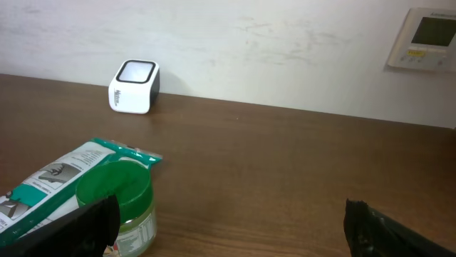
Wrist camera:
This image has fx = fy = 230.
Measured along the approach axis, the fingertips are short of the pale green plastic packet at (45, 191) by 0.149 metres.
The lateral offset of the pale green plastic packet at (45, 191) from the gripper fingertips is 0.222 metres left.
